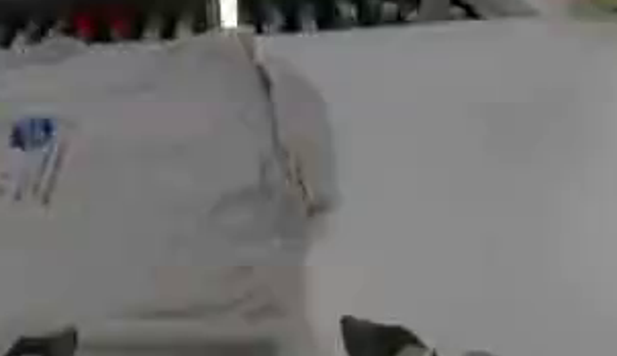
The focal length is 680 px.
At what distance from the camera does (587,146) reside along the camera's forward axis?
48.3 cm

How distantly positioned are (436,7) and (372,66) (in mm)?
699

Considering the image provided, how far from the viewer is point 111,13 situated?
1451 millimetres

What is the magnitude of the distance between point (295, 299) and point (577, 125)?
276 millimetres

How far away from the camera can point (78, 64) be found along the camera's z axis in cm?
62.4

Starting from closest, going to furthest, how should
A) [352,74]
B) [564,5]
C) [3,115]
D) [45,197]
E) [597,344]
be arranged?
1. [597,344]
2. [45,197]
3. [3,115]
4. [352,74]
5. [564,5]

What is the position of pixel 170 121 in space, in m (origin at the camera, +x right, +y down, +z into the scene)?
(-0.107, -0.043, 0.510)

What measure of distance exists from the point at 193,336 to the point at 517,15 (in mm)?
609

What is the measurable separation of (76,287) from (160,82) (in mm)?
276

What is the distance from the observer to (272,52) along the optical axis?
2.128 feet

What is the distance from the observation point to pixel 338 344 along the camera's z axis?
0.311m

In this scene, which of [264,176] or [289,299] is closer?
[289,299]

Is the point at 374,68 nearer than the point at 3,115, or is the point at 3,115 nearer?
the point at 3,115

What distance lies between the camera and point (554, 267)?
1.202ft

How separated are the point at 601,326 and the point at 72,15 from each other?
1.390 metres

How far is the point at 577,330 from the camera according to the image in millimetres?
326

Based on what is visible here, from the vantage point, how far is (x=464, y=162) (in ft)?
1.512

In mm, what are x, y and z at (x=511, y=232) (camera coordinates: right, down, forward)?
(109, 30, 393)

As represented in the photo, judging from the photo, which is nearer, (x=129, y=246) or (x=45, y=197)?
(x=129, y=246)

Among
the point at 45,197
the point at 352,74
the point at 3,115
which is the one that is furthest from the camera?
the point at 352,74

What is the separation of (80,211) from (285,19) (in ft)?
3.782

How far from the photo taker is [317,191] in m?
0.426

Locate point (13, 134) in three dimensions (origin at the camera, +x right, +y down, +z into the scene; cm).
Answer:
(-22.9, -3.5, 49.6)
